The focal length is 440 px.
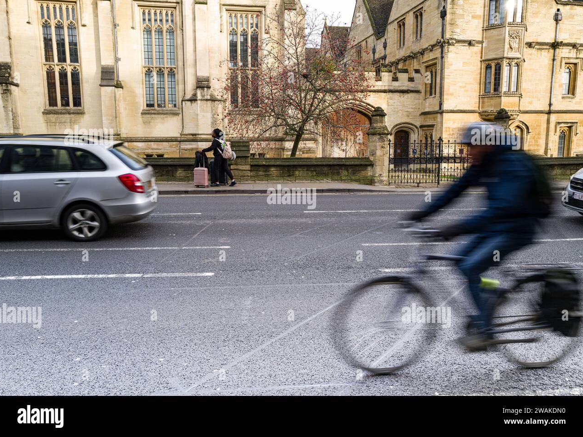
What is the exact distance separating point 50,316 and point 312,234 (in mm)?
4929

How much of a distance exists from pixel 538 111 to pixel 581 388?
107 ft

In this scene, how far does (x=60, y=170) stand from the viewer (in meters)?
7.76

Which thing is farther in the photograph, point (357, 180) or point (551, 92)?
point (551, 92)

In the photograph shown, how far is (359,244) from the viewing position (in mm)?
7781

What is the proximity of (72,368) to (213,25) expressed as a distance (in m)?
25.1

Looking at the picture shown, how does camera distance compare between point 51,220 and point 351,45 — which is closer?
point 51,220

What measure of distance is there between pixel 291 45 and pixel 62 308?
18874 millimetres

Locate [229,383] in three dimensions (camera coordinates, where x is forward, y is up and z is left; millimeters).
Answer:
(3266, -1223, 458)

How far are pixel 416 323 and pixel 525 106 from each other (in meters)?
32.3

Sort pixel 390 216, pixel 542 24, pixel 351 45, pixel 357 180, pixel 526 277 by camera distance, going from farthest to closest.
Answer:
1. pixel 542 24
2. pixel 351 45
3. pixel 357 180
4. pixel 390 216
5. pixel 526 277

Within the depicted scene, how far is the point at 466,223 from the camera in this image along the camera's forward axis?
342 centimetres

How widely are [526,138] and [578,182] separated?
25.0m

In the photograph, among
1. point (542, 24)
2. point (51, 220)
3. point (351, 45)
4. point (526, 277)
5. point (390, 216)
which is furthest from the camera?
point (542, 24)

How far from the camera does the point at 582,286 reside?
5.31 m

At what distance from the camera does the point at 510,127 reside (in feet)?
99.9

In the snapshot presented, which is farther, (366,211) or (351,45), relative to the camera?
(351,45)

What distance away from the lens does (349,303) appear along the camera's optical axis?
11.5 ft

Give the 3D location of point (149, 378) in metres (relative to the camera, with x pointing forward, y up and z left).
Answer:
(3.33, -1.21, 1.07)

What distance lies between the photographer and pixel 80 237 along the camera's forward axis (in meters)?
7.79

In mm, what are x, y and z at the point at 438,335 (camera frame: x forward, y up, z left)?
(4082, -1085, -1362)

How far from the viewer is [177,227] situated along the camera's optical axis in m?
9.16

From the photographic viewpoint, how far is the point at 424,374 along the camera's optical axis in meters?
3.43
